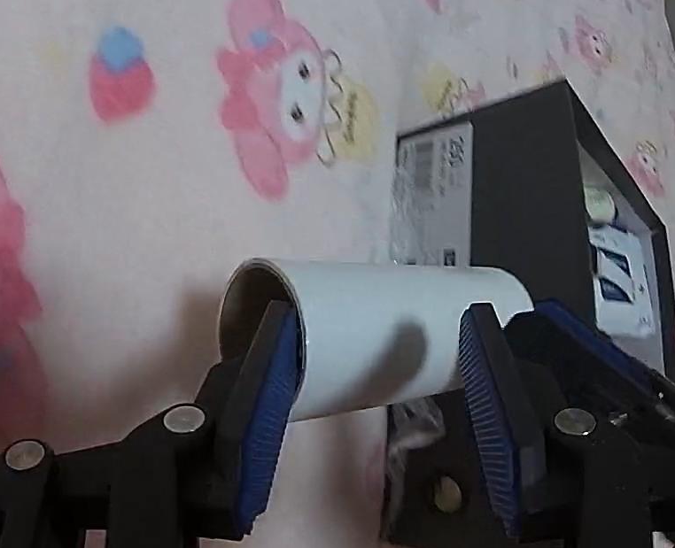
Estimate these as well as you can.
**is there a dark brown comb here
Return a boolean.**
False

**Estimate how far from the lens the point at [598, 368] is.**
The point at [598, 368] is at a depth of 0.126 m.

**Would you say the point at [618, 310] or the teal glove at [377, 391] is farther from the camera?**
I'd need a view that shows the teal glove, and this one doesn't.

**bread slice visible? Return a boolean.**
False

